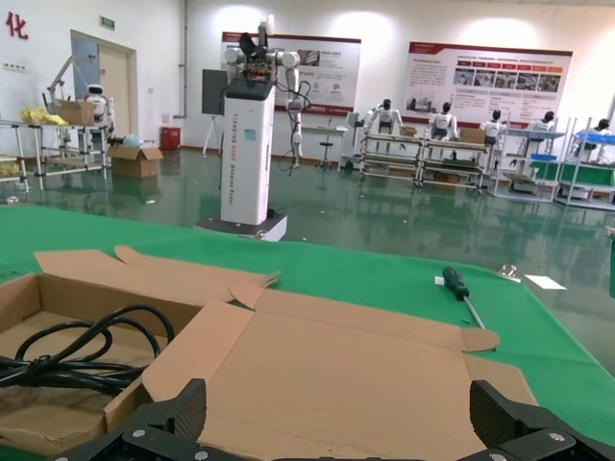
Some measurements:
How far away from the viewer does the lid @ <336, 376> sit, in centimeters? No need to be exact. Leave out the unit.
37

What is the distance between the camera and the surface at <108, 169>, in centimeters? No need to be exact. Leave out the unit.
518

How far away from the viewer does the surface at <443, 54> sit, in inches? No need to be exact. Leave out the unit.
235

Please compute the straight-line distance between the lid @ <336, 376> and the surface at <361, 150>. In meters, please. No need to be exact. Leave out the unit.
6.10

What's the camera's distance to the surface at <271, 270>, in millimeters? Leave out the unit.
690

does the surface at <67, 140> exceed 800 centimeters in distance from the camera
no

